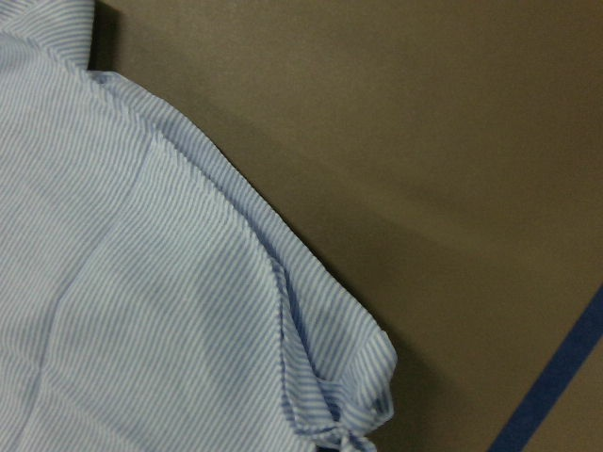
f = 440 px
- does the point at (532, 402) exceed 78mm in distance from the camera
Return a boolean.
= True
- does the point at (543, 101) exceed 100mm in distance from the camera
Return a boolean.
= True
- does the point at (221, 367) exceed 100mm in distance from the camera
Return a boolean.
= True
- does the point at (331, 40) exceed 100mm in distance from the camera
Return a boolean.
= True
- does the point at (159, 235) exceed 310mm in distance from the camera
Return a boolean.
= False
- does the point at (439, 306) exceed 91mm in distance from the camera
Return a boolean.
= True
